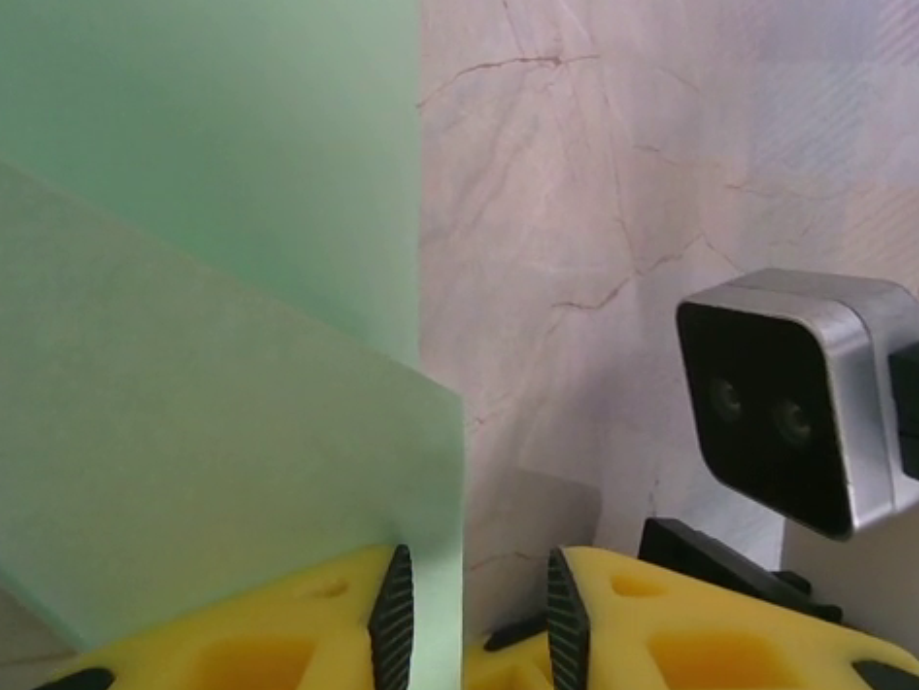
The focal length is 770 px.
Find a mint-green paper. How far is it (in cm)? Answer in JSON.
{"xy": [166, 18], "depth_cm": 7.4}
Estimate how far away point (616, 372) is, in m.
0.173
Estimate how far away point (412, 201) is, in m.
0.108
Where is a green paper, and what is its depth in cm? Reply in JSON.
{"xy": [140, 436], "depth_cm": 7.4}
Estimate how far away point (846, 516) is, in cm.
12.6
